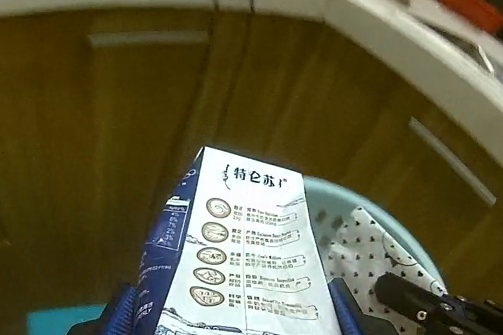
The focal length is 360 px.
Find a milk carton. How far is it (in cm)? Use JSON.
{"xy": [245, 289], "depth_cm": 10.9}
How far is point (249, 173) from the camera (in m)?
0.17
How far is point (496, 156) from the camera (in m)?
0.31
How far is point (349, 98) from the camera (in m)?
0.48
